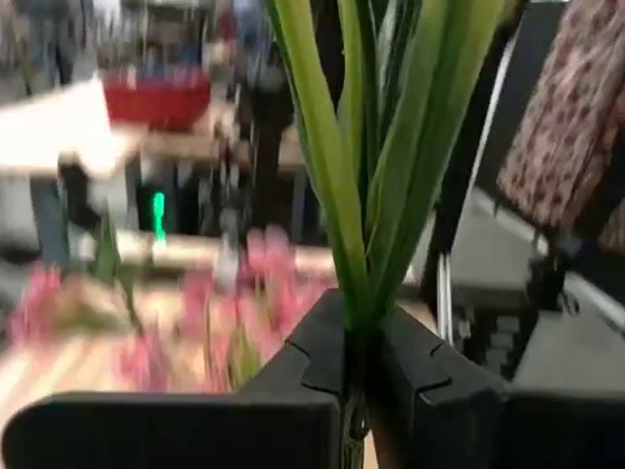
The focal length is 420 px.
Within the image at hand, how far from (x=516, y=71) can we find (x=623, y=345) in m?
2.332

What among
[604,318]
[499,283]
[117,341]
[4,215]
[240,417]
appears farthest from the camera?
[4,215]

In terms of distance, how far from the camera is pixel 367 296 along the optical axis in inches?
3.56

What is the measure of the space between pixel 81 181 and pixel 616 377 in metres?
2.544

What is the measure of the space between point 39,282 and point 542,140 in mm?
3500

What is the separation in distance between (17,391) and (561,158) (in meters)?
3.412

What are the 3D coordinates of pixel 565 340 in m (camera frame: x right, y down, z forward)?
(1.423, 0.596, 2.334)

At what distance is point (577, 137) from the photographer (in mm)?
2887

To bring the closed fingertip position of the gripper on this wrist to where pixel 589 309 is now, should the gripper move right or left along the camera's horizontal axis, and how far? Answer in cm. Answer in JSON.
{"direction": "right", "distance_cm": 175.3}

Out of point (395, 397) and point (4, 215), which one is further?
point (4, 215)

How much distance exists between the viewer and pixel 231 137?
6.397ft

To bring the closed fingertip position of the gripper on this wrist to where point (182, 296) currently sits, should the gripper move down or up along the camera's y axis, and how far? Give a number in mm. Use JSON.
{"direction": "down", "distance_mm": 101}

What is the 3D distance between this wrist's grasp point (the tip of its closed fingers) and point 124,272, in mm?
445

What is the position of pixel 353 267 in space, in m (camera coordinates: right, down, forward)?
(0.009, 0.007, 0.089)

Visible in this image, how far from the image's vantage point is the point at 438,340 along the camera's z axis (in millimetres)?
75

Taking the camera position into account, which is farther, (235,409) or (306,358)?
(306,358)

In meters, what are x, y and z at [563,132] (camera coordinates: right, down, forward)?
(1.829, -0.745, 3.044)

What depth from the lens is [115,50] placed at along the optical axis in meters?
4.834

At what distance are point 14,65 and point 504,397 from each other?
5732 mm

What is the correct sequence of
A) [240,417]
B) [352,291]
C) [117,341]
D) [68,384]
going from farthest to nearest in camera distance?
[117,341]
[68,384]
[352,291]
[240,417]

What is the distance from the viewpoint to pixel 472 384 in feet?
0.197

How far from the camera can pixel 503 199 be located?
3736mm

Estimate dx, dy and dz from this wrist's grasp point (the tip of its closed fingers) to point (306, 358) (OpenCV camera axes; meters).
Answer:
(-0.012, 0.000, -0.041)

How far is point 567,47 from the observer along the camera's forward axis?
3043mm

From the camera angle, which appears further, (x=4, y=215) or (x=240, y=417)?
(x=4, y=215)

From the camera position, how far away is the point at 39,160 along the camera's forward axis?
1503 mm

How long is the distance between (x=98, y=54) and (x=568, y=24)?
471.0cm
